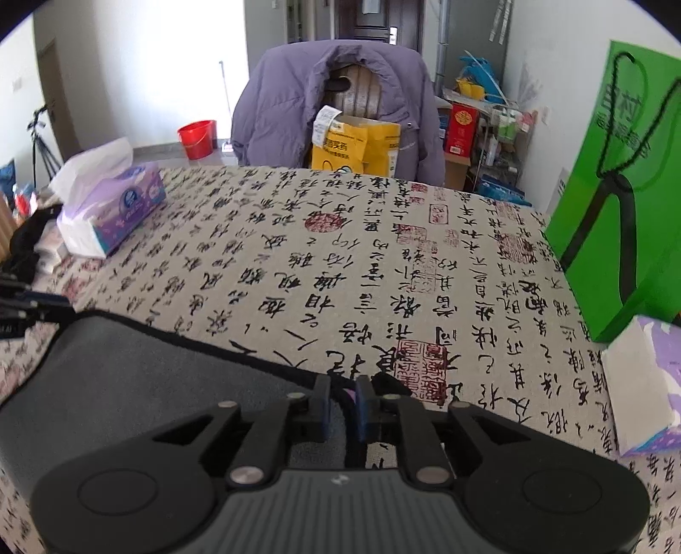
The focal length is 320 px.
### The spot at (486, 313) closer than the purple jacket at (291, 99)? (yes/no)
Yes

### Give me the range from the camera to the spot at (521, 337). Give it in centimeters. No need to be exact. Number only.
23

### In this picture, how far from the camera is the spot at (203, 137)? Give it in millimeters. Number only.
2241

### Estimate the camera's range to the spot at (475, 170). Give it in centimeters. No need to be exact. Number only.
155

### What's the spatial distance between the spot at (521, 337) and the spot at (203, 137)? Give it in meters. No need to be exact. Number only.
2.82

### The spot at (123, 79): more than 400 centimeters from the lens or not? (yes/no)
No

